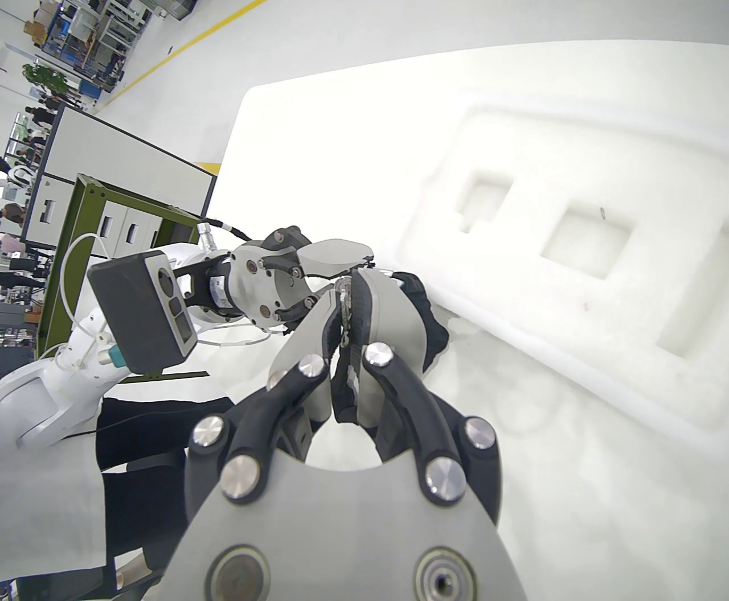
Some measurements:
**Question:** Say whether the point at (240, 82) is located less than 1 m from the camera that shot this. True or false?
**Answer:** false

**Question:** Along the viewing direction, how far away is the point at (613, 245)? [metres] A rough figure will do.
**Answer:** The camera is 0.19 m from the point at (613, 245).

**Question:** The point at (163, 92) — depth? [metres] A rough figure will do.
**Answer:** The point at (163, 92) sits about 3.18 m away.

